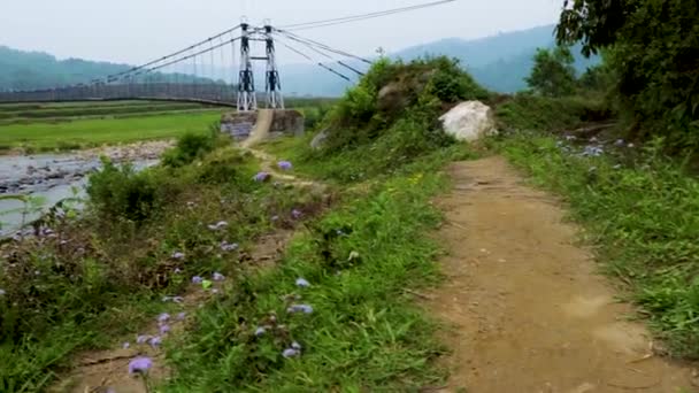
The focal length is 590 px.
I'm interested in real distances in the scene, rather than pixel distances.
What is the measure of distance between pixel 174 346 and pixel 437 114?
26.9 feet

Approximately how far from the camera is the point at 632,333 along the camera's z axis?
2.76 meters

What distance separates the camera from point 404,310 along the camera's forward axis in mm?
3059

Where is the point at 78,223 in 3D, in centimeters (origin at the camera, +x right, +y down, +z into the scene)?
(-364, 36, 792)

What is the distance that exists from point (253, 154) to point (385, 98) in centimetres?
442

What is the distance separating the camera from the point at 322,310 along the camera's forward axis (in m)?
3.16

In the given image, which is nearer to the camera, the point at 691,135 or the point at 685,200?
the point at 685,200

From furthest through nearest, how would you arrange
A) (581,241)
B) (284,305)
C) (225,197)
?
(225,197), (581,241), (284,305)

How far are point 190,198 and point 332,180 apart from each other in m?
2.31

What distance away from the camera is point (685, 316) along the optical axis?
2.74m

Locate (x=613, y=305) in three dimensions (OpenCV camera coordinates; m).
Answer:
(1.37, 0.57, 3.07)

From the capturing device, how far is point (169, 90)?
140ft

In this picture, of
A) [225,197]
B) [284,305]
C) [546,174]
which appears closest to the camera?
[284,305]

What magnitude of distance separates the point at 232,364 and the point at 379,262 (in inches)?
50.3

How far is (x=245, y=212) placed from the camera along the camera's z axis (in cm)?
716

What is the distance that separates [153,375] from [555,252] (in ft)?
8.50

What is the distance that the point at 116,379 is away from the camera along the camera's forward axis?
11.4 ft

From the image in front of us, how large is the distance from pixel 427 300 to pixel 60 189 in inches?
959

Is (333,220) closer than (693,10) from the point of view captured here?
Yes

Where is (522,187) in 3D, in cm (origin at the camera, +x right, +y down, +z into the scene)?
(171, -9, 582)

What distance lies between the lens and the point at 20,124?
57.9 meters

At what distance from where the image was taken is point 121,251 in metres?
6.02

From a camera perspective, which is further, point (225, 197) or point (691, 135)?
point (225, 197)
